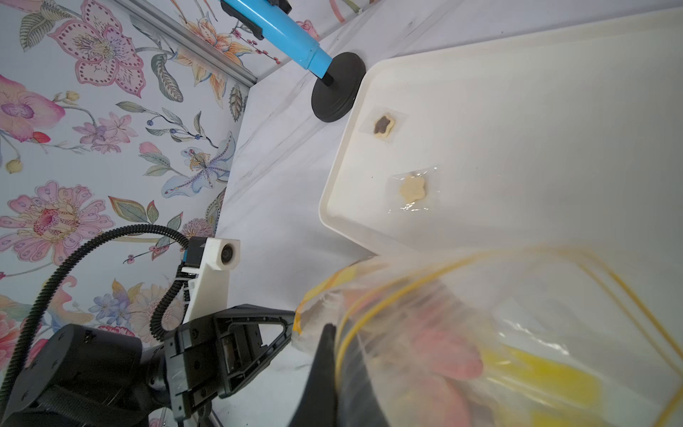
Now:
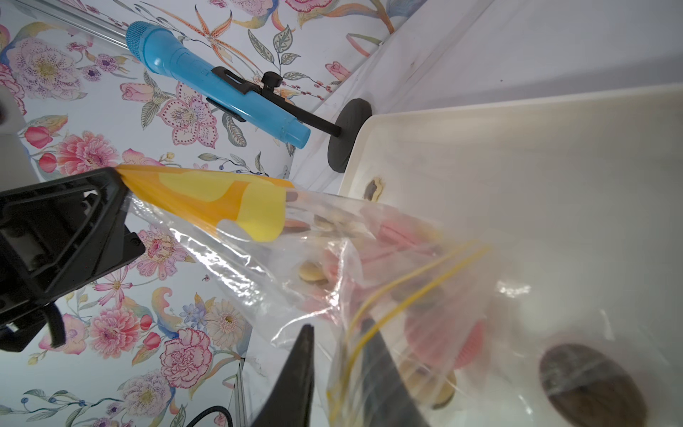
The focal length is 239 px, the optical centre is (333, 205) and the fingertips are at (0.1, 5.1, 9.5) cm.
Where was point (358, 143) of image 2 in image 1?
[363, 85]
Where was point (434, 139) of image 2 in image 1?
[452, 73]
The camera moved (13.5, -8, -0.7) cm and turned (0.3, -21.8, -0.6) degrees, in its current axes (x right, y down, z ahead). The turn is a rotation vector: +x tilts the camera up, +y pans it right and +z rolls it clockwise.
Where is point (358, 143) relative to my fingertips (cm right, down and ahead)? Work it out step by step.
Match in image 1: (363, 85)
Lens distortion: small
With the camera's turn undone = (363, 85) rotated by (-0.3, 21.8, 0.6) degrees = (467, 71)
Disparity in x = 467 - 358 = 109 px
Pixels from centre = 467 - 333 = 134 px
Depth = (focal length * move right - pixels from centre * move ahead) / disparity = (239 * 13.5 - 134 * (-0.7)) / 109 = (3226.5 - (-93.8)) / 109 = 3320.3 / 109 = 30.5 cm
Right of the camera ~ 3.2 cm
Down from the camera ~ -7.3 cm
Offset = (right, down, depth) - fingertips = (3.2, -7.3, 30.5) - (0.1, 5.1, 9.5) = (3.1, -12.4, 21.0) cm
If I closed now, would that point be between the fingertips? no
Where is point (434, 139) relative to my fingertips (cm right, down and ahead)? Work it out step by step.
Match in image 1: (452, 73)
Lens distortion: small
With the camera's turn undone = (452, 73) rotated by (-0.3, 21.8, 0.6) degrees = (602, 32)
Disparity in x = 602 - 434 = 168 px
Pixels from centre = 602 - 333 = 269 px
Depth = (focal length * move right - pixels from centre * move ahead) / disparity = (239 * 13.5 - 269 * (-0.7)) / 168 = (3226.5 - (-188.3)) / 168 = 3414.8 / 168 = 20.3 cm
Right of the camera ~ 8.6 cm
Down from the camera ~ -5.2 cm
Offset = (right, down, depth) - fingertips = (8.6, -5.2, 20.3) - (0.1, 5.1, 9.5) = (8.5, -10.3, 10.8) cm
If I closed now, would that point be between the fingertips? no
